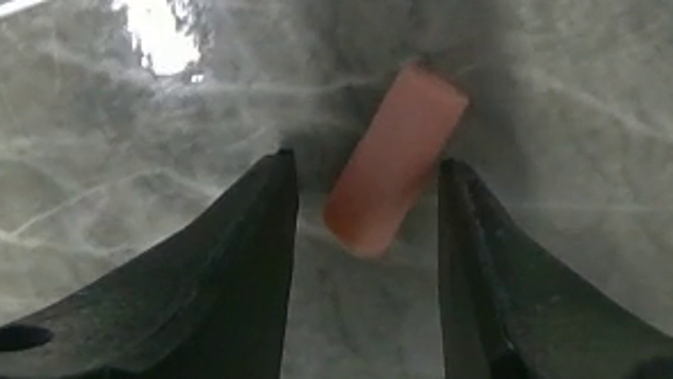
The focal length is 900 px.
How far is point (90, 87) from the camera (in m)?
0.150
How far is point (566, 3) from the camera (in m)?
0.148
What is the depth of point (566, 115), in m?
0.152
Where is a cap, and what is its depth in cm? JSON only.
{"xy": [402, 147], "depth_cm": 14.4}
